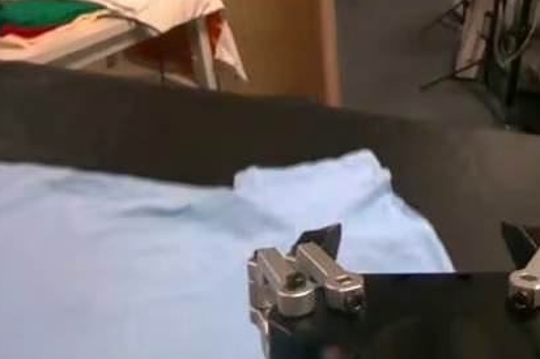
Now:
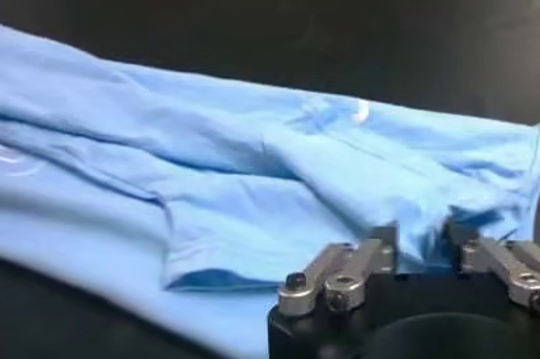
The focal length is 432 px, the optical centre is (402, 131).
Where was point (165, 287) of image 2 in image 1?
out of view
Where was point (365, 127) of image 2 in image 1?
hidden
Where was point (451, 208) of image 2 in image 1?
out of view
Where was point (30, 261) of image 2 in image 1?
out of view
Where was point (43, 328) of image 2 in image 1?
out of view
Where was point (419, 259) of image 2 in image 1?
out of view
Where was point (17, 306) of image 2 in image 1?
out of view
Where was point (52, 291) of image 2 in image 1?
out of view
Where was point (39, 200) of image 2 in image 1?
out of view
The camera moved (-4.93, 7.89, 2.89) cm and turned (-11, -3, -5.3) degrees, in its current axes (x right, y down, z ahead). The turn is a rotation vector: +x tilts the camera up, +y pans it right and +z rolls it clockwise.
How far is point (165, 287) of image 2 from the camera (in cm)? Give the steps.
In image 1: out of view, so can't triangulate
Depth by eye ≈ 23.7 cm
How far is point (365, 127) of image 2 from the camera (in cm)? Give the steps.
In image 1: hidden, so can't triangulate
Depth by eye ≈ 31.0 cm
